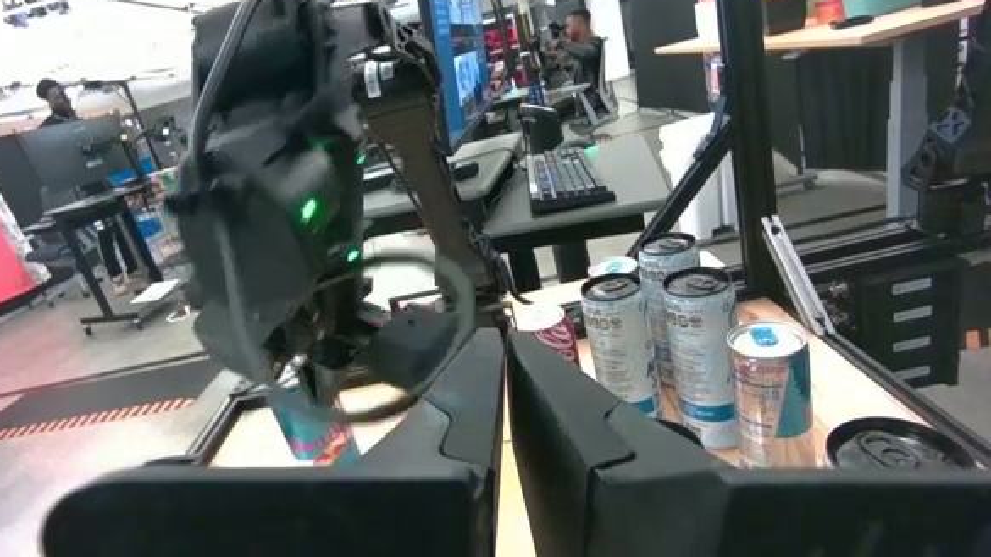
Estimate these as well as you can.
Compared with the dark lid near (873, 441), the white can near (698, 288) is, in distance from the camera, farther.
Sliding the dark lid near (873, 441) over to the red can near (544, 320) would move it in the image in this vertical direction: up.
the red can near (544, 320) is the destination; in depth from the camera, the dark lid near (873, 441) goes farther
